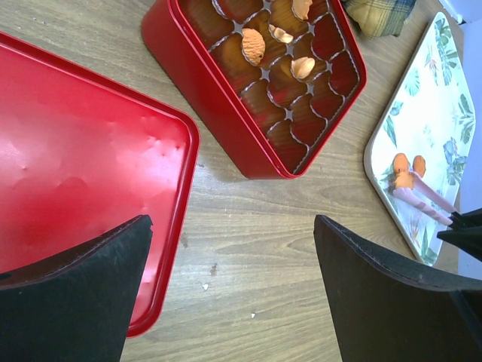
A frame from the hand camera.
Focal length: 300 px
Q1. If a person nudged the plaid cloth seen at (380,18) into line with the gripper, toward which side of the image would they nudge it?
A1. left

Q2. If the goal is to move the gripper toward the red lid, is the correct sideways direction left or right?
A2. left

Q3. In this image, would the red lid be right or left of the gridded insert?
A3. left

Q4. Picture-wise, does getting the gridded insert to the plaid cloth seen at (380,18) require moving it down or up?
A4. up

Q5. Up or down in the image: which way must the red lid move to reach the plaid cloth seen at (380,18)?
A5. up

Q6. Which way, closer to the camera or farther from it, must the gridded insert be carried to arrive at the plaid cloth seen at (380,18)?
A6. farther

